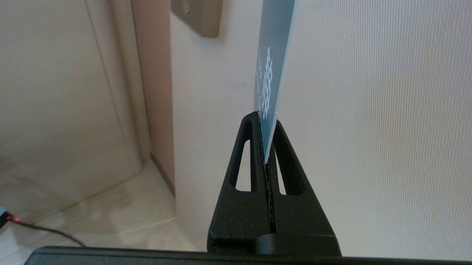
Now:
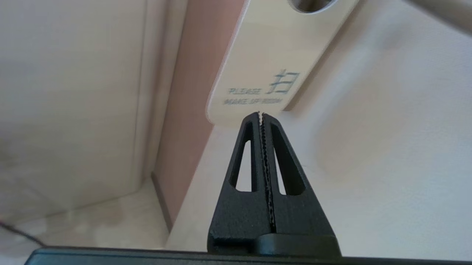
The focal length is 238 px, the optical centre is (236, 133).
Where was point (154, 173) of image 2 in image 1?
[152, 153]
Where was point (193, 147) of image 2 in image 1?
[172, 114]
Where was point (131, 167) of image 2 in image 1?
[126, 150]
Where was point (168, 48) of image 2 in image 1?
[123, 22]
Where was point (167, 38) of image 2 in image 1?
[117, 11]
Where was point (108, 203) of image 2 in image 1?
[116, 188]
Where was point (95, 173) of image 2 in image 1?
[93, 162]
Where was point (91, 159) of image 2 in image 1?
[84, 149]
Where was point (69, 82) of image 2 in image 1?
[32, 75]
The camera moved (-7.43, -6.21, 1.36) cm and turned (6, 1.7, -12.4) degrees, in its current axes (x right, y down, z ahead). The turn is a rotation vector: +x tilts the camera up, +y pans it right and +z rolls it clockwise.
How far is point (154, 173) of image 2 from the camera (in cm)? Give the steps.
Match in image 1: (152, 153)
Lens distortion: small
With the camera's turn undone = (152, 153) rotated by (-6, -1.7, 12.4) degrees = (138, 159)
Disparity in x = 138 - 154 = -16 px
Pixels from centre = 138 - 236 = -98 px
Depth = (focal length * move right - pixels from centre * move ahead) / disparity = (238 * (-7.43) - (-98) * 1.36) / (-16) = (-1768.34 - (-133.28)) / (-16) = -1635.06 / (-16) = 102.2 cm
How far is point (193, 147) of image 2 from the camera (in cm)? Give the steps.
Match in image 1: (172, 114)
Lens distortion: small
With the camera's turn undone = (172, 114) rotated by (-6, -1.7, 12.4) degrees = (168, 125)
Disparity in x = 168 - 193 = -25 px
Pixels from centre = 168 - 236 = -68 px
Depth = (focal length * move right - pixels from centre * move ahead) / disparity = (238 * (-7.43) - (-68) * 1.36) / (-25) = (-1768.34 - (-92.48)) / (-25) = -1675.86 / (-25) = 67.0 cm
